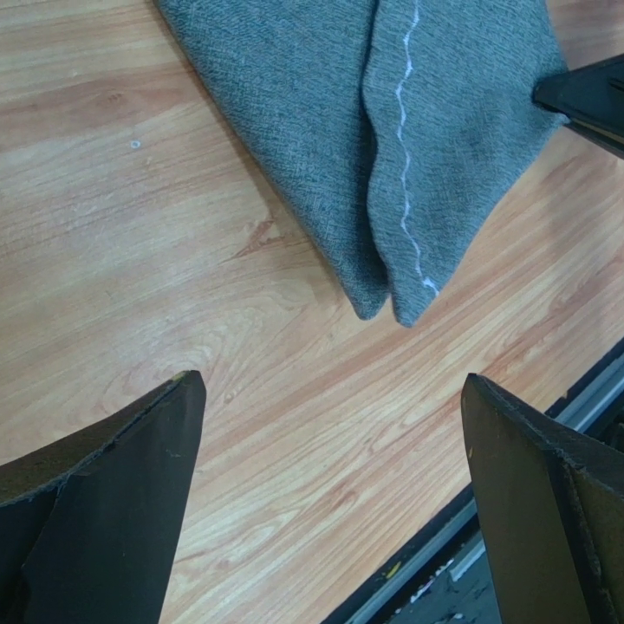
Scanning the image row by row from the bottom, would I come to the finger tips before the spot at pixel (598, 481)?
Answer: no
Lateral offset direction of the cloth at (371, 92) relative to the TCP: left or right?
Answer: right
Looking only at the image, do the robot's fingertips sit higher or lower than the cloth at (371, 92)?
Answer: lower
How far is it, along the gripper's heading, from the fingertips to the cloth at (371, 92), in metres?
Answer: 0.151
